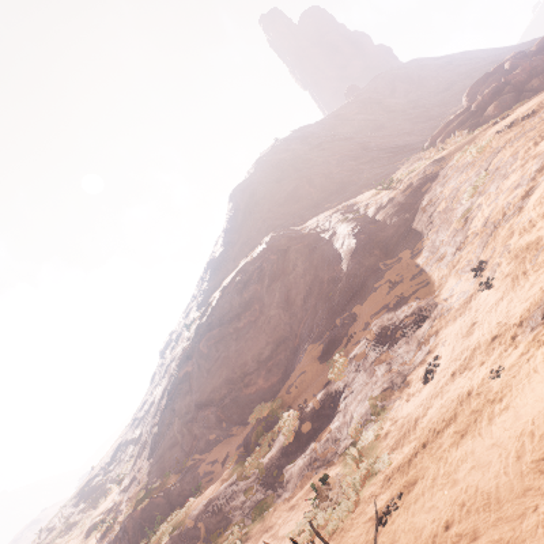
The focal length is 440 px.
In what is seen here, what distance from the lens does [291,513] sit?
12484mm

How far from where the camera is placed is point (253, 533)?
537 inches

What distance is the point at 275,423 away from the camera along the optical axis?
56.1 ft

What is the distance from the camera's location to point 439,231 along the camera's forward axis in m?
15.8

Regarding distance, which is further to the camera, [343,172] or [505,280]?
[343,172]

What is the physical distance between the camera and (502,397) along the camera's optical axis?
7.12 metres

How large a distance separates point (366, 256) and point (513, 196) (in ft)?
26.3

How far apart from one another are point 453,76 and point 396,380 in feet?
213

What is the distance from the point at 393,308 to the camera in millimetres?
14743

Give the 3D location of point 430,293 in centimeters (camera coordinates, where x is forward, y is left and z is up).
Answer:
(1368, -522, -69)

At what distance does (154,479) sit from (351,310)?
13673 millimetres

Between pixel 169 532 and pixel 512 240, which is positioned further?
pixel 169 532

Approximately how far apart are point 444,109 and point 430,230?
133 ft

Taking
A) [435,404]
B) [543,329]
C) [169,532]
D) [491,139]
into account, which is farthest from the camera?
[169,532]

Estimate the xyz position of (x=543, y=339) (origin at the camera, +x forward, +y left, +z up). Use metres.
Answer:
(7.15, -4.83, -1.20)

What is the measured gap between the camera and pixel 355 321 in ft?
57.3

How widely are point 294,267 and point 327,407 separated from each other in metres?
11.3

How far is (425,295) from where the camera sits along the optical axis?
13.8m

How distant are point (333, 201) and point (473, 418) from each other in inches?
1038

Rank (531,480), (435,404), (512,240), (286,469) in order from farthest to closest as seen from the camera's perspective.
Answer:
1. (286,469)
2. (512,240)
3. (435,404)
4. (531,480)

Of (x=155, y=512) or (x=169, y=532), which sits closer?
(x=169, y=532)

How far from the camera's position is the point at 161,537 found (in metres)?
17.9

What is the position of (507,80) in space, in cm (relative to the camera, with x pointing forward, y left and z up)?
(2536, -1491, 1210)
